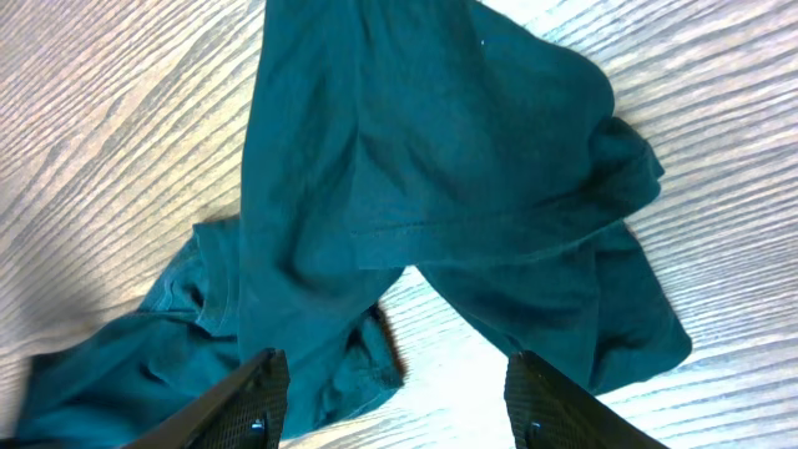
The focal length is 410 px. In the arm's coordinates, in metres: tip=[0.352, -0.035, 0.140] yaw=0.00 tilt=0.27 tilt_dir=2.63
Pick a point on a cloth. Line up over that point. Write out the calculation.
Cloth: at (444, 160)
Where the gripper would land: (454, 217)
Gap right in the image: about -0.008 m
Gap up in the image: about 0.030 m
Image right, in the arm's axes = (cos(yaw), sin(yaw)) = (cos(0.00), sin(0.00)) = (1.000, 0.000)
Image up, in the arm's axes = (-sin(yaw), cos(yaw)) = (0.000, 1.000)
Move = gap right * image right + gap up * image up = -0.008 * (1.000, 0.000) + 0.030 * (0.000, 1.000) = (-0.008, 0.030) m
Target = tip + move = (0.352, -0.035) + (-0.008, 0.030) = (0.344, -0.005) m
Length of the move = sqrt((-0.008)^2 + 0.030^2) = 0.031 m
Lined up before the move (within 0.02 m)? 0.031 >= 0.02, so no
